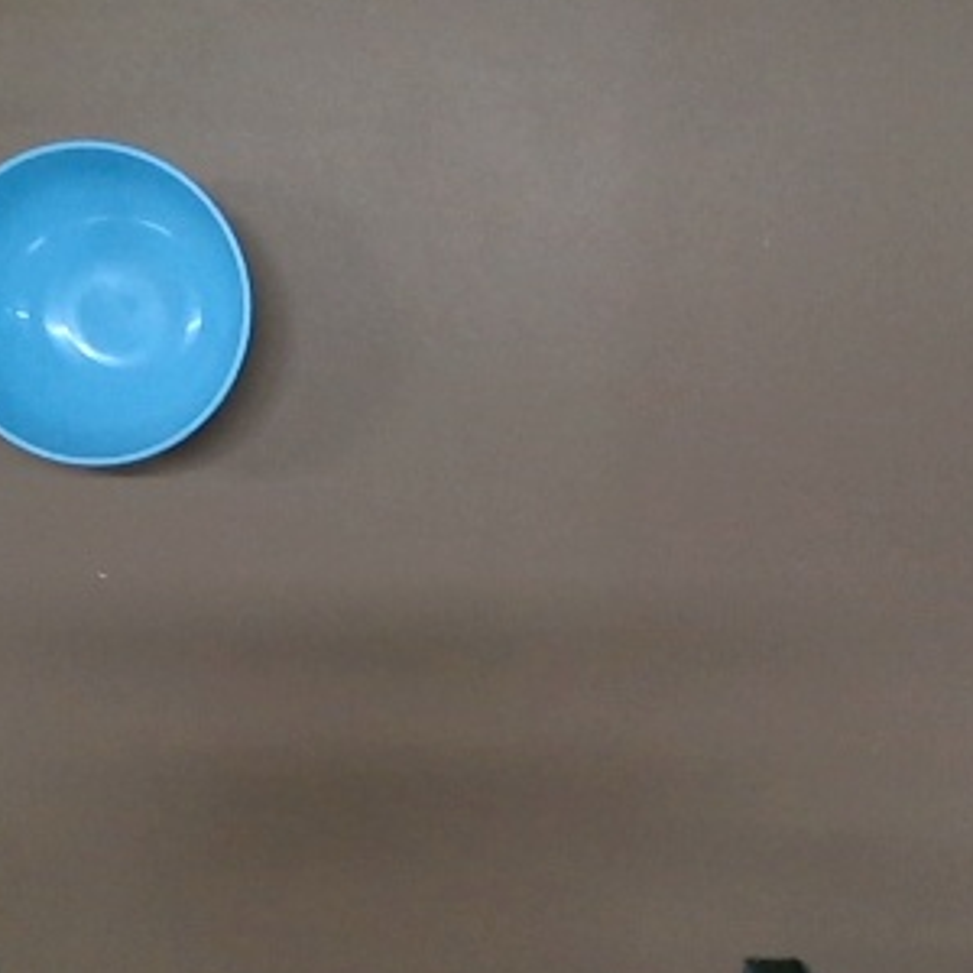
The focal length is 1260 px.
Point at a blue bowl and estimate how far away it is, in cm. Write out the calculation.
Pixel: (89, 267)
Endpoints: (90, 144), (90, 465)
Size in pixels = 465 - 144 = 321 px
Real size ~ 13.5 cm
Distance = focal length * real size / size in pixels = 1260 * 13.5 / 321 = 53.0 cm
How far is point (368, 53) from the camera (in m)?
0.561
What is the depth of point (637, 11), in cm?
56.1
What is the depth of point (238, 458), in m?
0.583
